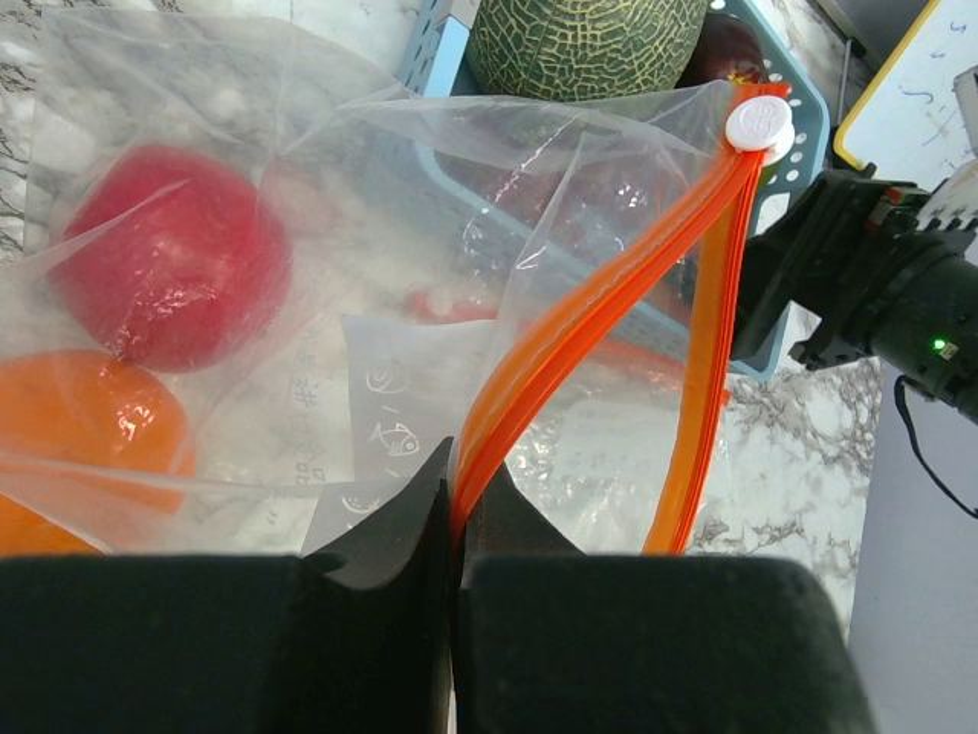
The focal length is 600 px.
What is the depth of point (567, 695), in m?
0.029
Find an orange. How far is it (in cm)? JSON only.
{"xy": [84, 436], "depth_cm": 23.2}
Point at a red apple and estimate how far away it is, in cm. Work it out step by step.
Location: (168, 260)
Edges: (108, 349), (245, 178)
Apparent size = √((245 − 108)² + (349 − 178)²) = 219 px
Physical size ≈ 9.5 cm
Distance from the camera = focal length × physical size ÷ apparent size = 600 × 9.5 ÷ 219 = 26.0 cm
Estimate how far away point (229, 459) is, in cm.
27.7
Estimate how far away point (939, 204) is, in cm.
26.7
